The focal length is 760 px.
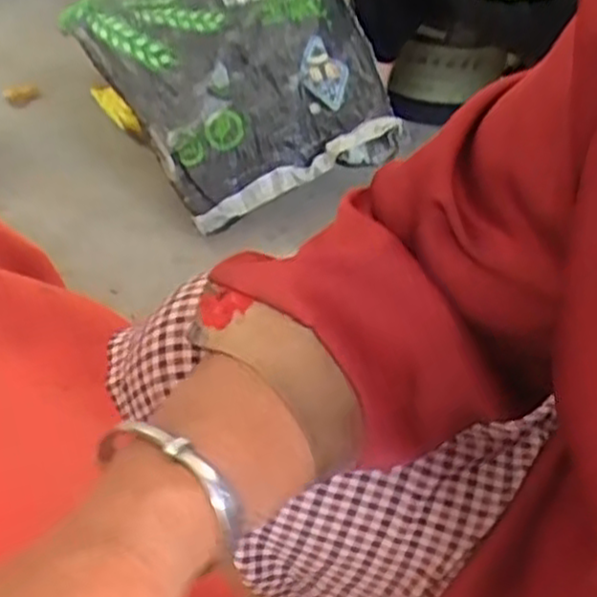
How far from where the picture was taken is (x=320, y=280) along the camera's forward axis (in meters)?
0.292

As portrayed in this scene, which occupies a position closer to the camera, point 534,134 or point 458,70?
point 534,134

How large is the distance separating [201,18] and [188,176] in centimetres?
29.6

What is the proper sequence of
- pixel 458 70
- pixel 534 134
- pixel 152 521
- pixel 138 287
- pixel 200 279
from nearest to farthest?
pixel 152 521
pixel 534 134
pixel 200 279
pixel 138 287
pixel 458 70

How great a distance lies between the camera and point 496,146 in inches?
11.54

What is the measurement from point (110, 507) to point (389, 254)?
5.78 inches

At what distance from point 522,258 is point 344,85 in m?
1.039

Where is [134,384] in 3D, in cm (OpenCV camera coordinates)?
(-8.1, 4.2, 36.8)

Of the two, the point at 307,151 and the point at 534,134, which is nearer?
the point at 534,134

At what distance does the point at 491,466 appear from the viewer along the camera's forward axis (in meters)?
0.372

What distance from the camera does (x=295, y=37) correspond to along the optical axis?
1.280m

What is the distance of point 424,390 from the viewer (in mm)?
307

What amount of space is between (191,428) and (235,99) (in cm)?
110.7

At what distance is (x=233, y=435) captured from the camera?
238 mm

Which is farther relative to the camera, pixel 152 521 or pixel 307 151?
pixel 307 151

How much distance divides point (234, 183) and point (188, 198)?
78mm

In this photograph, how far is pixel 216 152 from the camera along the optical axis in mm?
1262

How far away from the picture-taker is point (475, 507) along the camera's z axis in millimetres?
370

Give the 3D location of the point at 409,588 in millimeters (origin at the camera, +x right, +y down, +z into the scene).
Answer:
(55, 144, 373)

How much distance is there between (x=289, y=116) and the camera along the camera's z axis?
124.2cm

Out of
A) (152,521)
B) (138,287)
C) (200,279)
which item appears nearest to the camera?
(152,521)

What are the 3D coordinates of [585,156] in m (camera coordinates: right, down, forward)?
(0.090, -0.044, 0.252)

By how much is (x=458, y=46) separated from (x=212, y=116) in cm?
57.3
